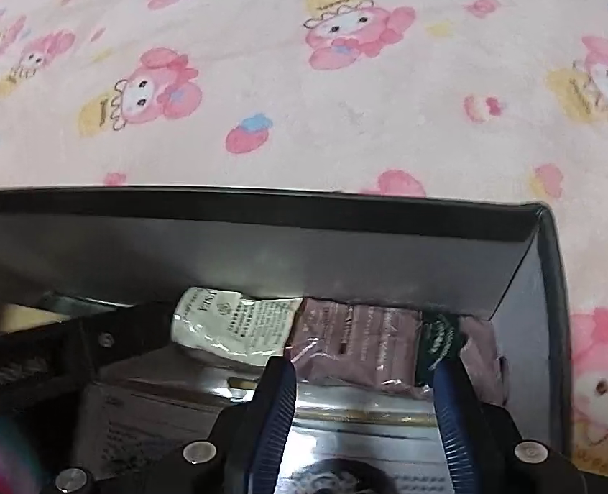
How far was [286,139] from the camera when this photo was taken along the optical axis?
0.252 meters

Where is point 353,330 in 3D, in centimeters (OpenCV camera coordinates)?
(1.8, 3.1, 16.2)

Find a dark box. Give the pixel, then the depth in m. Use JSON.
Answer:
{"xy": [227, 233], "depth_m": 0.142}

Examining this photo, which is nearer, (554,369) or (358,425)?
(554,369)

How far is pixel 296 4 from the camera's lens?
312mm

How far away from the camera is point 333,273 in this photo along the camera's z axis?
152 mm

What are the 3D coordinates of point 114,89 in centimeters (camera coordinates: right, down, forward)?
(-14.9, -12.0, 30.6)

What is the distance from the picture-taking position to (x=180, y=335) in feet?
0.551

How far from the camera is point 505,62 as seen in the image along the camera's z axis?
0.243 meters

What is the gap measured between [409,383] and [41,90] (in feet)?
1.262

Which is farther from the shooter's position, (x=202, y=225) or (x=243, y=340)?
(x=243, y=340)

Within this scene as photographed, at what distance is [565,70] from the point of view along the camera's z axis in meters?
0.230

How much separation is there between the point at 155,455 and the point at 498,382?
136 mm

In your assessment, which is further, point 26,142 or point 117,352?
point 26,142

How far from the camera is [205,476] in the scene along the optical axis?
7.3 centimetres

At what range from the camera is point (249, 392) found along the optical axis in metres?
0.165

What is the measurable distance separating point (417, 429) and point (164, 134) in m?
0.230

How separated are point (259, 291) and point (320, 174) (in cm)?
8.8
